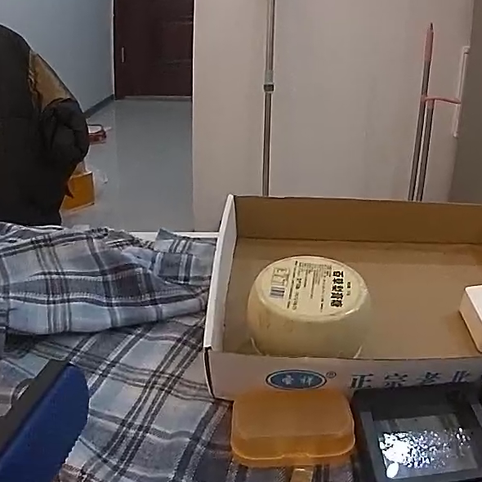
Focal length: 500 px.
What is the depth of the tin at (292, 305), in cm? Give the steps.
Actual span ≈ 6.9 cm
Edges: (247, 305), (370, 307)
Apparent span = sqrt((370 - 247)^2 + (307 - 305)^2) = 123 px
Distance = focal length * actual span / apparent span = 500 * 6.9 / 123 = 28.0 cm
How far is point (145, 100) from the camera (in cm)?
425.0
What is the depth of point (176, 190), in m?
2.42
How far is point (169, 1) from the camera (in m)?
3.88
